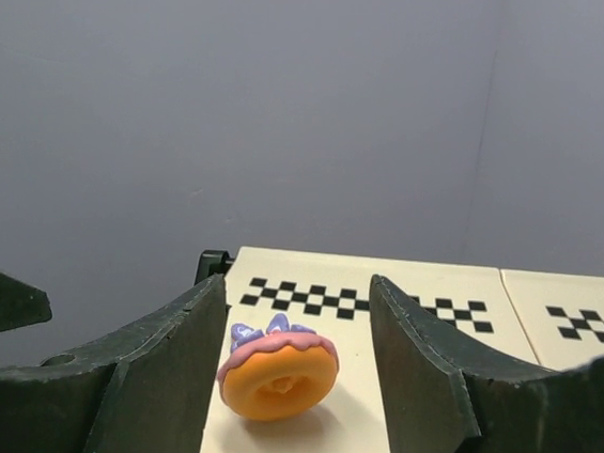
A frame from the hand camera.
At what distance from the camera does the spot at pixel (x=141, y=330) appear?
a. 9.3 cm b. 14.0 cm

a.

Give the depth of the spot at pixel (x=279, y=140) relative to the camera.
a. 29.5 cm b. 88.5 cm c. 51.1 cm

c.

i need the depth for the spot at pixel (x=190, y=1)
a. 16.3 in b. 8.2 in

a.

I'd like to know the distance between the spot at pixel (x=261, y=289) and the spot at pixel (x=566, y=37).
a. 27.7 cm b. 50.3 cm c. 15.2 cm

b.

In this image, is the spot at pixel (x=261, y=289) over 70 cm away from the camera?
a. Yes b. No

b.

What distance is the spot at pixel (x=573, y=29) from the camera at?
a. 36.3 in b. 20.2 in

b.

